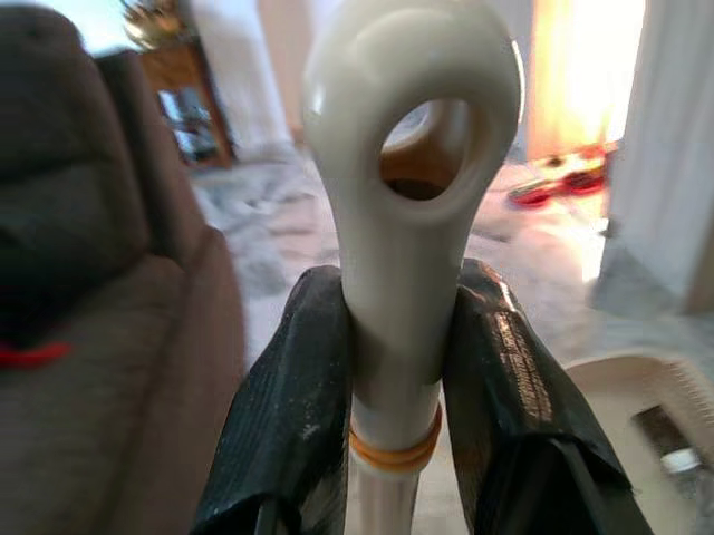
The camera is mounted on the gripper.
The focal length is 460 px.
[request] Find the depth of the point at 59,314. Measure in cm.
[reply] approximately 77.4 cm
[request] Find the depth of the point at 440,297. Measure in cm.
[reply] approximately 7.5 cm
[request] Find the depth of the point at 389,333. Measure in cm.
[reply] approximately 7.9 cm
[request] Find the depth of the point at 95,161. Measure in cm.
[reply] approximately 77.0 cm
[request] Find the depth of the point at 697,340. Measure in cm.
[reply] approximately 112.2 cm
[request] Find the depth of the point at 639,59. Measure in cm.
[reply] approximately 120.0 cm
